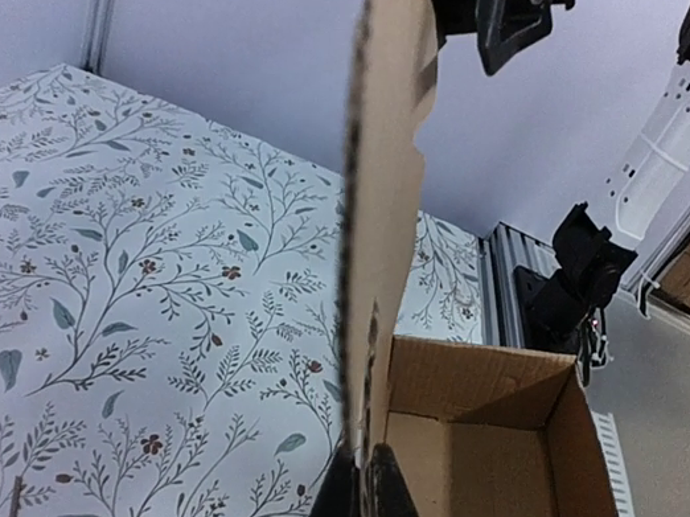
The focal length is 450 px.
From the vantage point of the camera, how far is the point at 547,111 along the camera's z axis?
573mm

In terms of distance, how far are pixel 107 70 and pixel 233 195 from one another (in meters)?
0.413

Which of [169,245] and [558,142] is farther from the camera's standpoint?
[558,142]

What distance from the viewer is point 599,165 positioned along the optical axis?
0.601m

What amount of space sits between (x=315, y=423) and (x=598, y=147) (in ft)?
1.837

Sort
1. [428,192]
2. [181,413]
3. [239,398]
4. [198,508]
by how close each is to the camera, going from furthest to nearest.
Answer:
[428,192] > [239,398] > [181,413] > [198,508]

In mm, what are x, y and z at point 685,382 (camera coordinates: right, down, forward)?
(509, 197, 529)

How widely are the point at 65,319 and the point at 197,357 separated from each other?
10.6 centimetres

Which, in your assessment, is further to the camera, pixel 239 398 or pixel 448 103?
pixel 448 103

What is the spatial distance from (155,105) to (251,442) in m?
0.499

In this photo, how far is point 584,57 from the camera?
0.517m

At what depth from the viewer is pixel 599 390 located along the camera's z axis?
0.447 m

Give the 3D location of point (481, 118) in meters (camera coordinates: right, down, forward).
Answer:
(0.194, -0.198, 0.598)

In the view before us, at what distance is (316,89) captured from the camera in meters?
0.611

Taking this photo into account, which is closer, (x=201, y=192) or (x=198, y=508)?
(x=198, y=508)

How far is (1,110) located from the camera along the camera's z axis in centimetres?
43.9

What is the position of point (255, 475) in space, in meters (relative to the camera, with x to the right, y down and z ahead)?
(-0.058, 0.140, 0.266)

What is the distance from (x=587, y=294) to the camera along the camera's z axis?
1.396 feet

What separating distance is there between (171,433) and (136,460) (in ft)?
0.102

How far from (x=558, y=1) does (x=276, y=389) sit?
1.011 feet

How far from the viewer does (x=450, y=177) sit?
65.8cm

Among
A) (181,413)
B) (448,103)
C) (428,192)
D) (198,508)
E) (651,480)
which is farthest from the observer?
(428,192)

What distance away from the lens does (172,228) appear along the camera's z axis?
41.2cm
